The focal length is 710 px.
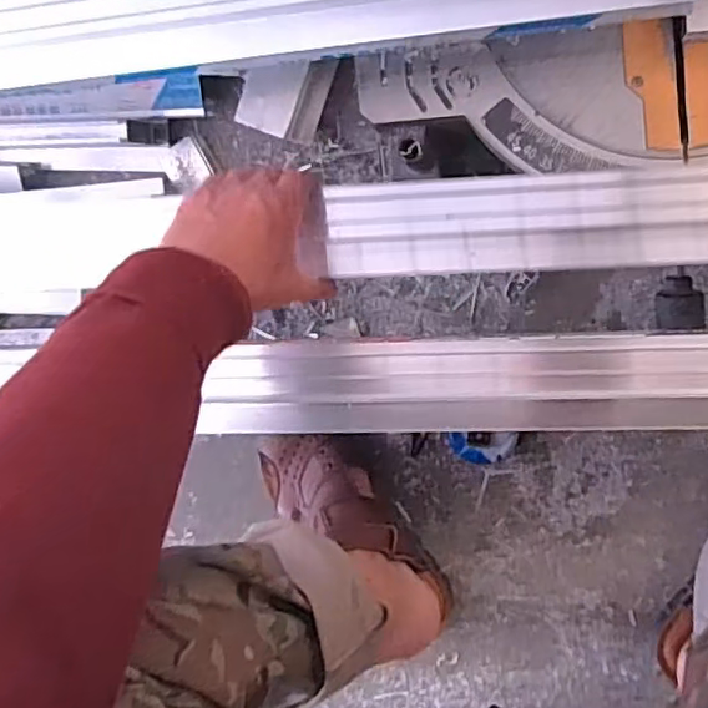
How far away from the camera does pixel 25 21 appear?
813mm

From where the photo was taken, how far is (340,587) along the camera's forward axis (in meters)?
0.553

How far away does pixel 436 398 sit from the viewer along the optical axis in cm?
71.5

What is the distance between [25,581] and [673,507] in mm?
549

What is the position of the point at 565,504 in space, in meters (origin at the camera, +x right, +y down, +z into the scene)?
(0.204, 0.139, 0.673)

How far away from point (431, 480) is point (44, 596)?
0.461 m

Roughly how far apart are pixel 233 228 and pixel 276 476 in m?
0.311

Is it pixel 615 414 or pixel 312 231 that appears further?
pixel 615 414

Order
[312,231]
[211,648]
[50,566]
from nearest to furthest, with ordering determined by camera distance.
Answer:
[50,566] < [211,648] < [312,231]

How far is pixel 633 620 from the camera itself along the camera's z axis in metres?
0.672

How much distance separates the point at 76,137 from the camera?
2.362ft

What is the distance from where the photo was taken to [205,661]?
455 millimetres

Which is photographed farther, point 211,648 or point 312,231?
point 312,231

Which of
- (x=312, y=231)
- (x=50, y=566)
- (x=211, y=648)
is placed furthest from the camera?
(x=312, y=231)

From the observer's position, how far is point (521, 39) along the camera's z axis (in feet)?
1.619

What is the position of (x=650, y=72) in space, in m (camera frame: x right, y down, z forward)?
(0.216, -0.204, 0.471)

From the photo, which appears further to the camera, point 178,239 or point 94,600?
point 178,239

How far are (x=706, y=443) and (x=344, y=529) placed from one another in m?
0.335

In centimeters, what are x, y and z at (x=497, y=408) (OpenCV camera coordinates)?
(14.9, 5.2, 71.3)

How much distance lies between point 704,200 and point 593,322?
160mm

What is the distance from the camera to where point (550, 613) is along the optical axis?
69.2cm

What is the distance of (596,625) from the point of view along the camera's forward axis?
2.234ft

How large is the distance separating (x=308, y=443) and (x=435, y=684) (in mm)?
272
